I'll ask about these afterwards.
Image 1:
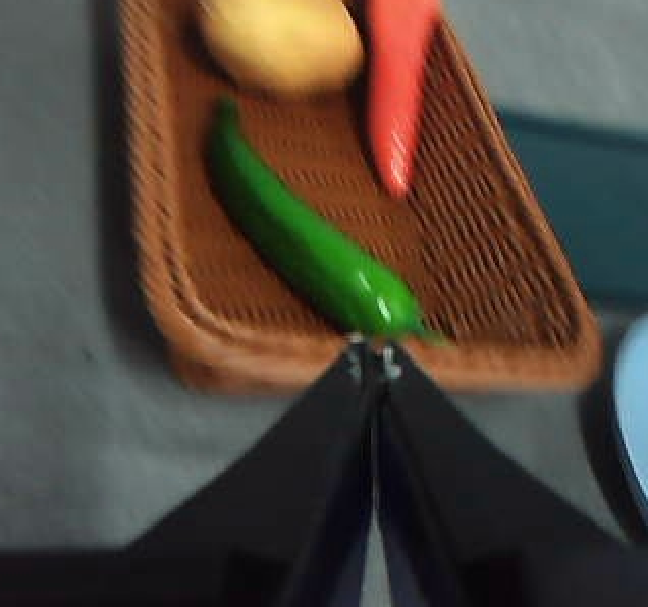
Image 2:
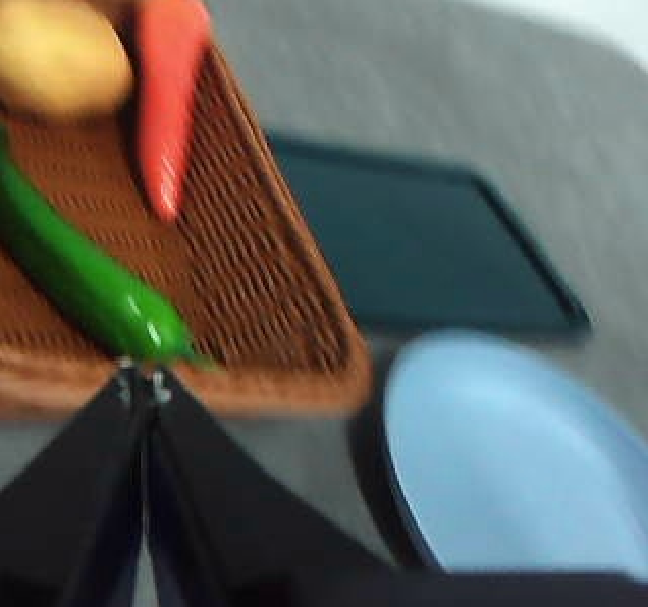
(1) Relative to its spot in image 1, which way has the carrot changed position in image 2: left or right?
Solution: left
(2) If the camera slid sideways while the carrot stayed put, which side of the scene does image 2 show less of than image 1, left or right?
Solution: left
